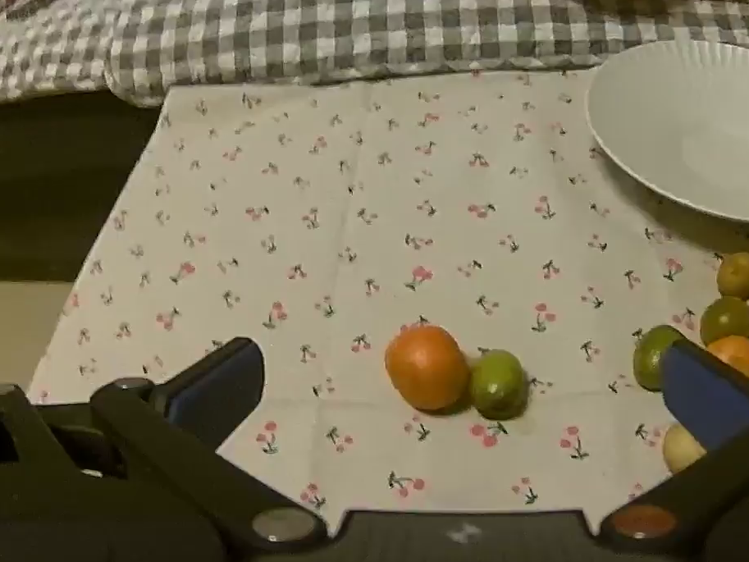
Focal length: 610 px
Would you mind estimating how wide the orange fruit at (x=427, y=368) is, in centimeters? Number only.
3.6
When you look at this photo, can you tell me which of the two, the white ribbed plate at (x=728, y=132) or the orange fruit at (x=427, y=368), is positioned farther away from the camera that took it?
white ribbed plate
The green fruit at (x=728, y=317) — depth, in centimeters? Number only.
30.1
